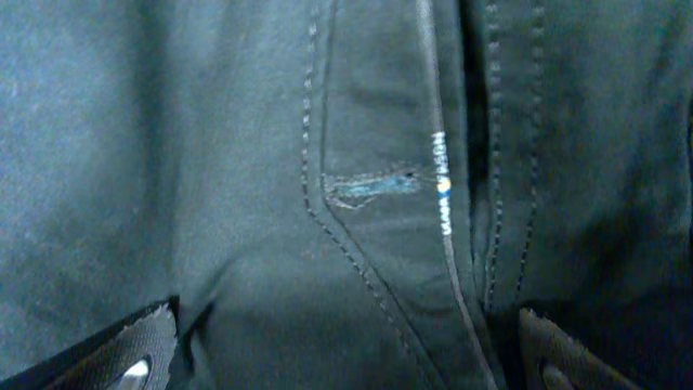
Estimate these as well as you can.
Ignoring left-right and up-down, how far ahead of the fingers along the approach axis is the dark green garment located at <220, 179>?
2.3 cm.
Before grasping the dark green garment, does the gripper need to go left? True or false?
True.
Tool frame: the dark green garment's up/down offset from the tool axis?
Roughly 3.2 cm up.
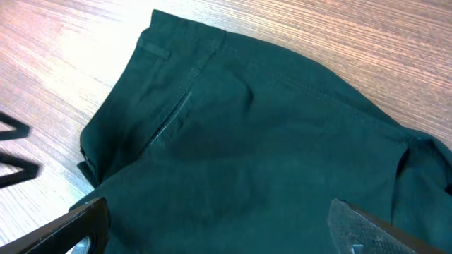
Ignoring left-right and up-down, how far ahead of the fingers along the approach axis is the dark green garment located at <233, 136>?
15.8 cm.
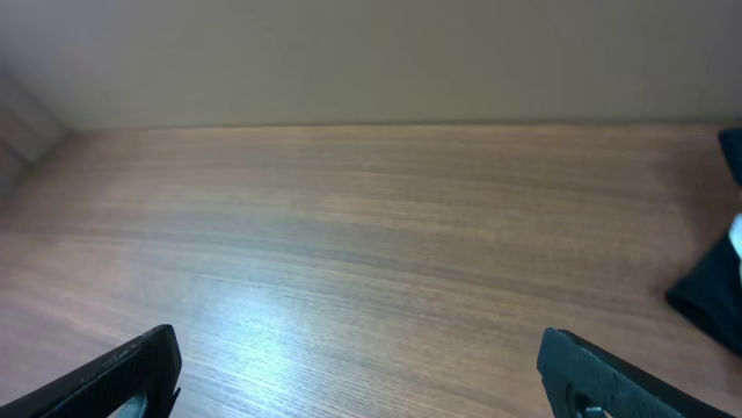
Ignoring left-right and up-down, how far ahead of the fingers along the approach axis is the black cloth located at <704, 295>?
15.9 cm.
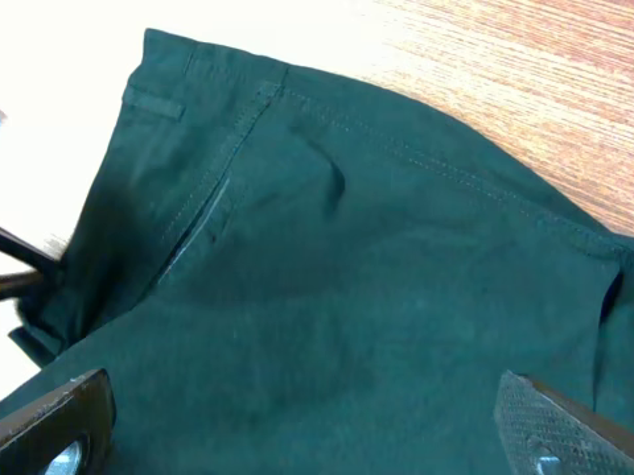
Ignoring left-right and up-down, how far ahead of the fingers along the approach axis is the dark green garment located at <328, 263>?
15.6 cm.
